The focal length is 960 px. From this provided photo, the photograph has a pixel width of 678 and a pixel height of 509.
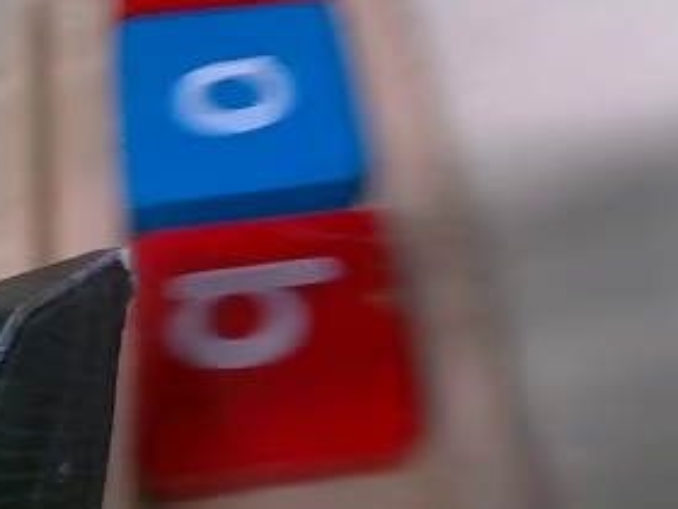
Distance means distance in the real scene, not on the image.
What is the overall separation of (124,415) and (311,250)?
0.030 meters

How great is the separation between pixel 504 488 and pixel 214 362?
0.037 meters

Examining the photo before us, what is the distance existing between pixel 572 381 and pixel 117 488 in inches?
2.16

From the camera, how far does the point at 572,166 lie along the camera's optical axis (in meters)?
0.133

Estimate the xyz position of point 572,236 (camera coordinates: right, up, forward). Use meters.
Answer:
(0.031, 0.002, 0.127)

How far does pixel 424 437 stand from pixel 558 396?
17mm

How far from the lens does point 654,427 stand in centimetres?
11.3

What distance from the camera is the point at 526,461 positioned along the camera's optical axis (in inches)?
4.38

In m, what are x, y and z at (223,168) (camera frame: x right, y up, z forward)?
(-0.014, 0.011, 0.121)

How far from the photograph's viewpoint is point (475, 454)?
0.112 meters

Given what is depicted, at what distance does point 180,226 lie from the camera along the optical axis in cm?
12.0

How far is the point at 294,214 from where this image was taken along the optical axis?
4.82 inches

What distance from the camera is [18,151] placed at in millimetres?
132

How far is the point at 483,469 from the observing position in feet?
0.364

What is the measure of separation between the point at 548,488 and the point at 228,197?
5.2 cm

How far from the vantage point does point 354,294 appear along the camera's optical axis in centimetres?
11.8

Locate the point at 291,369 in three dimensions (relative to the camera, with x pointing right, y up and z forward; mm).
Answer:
(-5, -14, 113)

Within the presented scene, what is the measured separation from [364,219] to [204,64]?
0.102 feet
